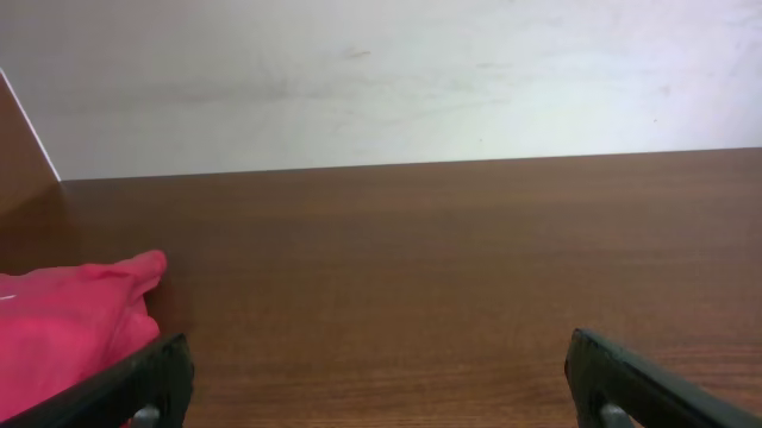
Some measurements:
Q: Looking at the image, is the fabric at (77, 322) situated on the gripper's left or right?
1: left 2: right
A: 1
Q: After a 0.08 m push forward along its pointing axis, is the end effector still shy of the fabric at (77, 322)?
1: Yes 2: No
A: 1
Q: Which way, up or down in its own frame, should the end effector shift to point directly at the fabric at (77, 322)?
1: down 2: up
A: 1
